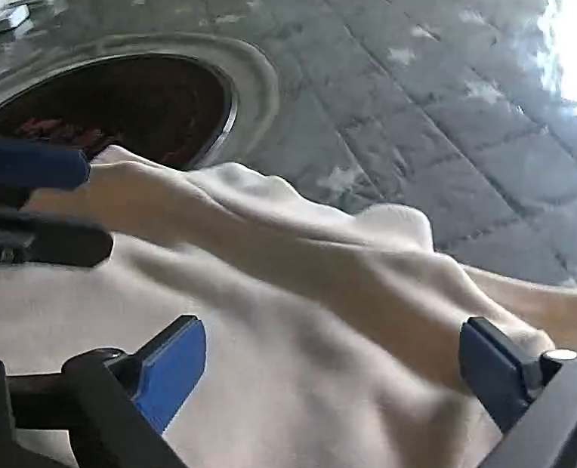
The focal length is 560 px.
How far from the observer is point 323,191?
10.70 inches

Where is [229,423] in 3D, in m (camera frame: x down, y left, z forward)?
(0.055, 0.017, 0.156)

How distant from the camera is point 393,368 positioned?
166 millimetres

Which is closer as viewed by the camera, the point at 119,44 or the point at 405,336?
the point at 405,336

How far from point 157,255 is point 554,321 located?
0.155 metres

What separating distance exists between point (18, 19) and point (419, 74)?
480 mm

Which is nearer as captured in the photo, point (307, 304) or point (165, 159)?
point (307, 304)

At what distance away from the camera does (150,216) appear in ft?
0.801

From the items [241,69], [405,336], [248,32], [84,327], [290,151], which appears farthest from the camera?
[248,32]

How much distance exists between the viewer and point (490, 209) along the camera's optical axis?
245mm

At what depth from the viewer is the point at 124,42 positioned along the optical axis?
46.9cm

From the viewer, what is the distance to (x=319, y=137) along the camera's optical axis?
12.14 inches

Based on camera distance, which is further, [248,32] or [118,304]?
[248,32]

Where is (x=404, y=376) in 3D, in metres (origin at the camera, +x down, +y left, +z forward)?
(0.043, -0.034, 0.164)

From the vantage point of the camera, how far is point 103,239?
0.205 meters

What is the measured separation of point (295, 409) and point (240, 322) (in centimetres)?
3.8

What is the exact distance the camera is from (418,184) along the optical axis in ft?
0.870

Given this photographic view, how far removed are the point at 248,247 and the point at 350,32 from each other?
10.18 inches

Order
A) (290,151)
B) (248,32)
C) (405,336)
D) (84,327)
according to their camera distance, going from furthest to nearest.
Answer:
(248,32) > (290,151) > (84,327) > (405,336)

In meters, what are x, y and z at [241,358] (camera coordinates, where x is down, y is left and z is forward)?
(0.040, 0.015, 0.175)

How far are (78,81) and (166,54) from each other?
76mm

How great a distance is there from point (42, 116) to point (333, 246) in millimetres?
296

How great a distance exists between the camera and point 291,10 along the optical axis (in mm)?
463
